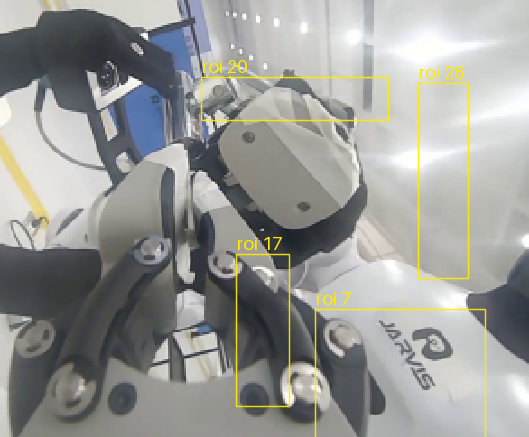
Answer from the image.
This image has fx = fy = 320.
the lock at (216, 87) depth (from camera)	0.14 m.
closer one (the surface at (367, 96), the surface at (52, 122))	The surface at (52, 122).
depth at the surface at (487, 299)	0.44 m.
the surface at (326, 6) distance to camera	5.72 m.
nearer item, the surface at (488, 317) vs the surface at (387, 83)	The surface at (488, 317).
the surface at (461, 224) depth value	5.35 m.
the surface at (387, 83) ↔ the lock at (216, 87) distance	6.20 m.
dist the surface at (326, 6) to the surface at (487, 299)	6.69 m.
